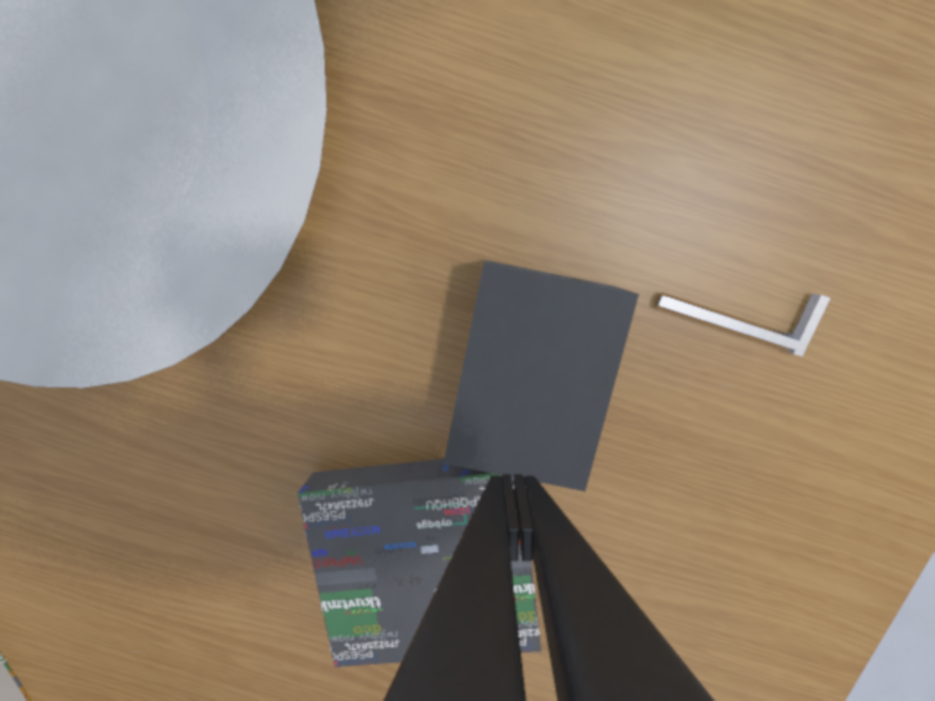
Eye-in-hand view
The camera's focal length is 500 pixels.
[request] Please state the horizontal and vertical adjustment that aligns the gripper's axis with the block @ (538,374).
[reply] right: 12mm; up: 21mm
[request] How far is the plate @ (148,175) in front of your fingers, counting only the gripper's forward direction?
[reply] approx. 73mm
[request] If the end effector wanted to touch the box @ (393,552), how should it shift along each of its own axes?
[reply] left: 44mm; down: 58mm; forward: 53mm
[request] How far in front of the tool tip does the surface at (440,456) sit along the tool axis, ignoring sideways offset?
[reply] approx. 73mm
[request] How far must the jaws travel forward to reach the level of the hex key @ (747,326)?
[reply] approx. 65mm
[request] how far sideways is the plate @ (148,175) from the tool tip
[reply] left: 137mm
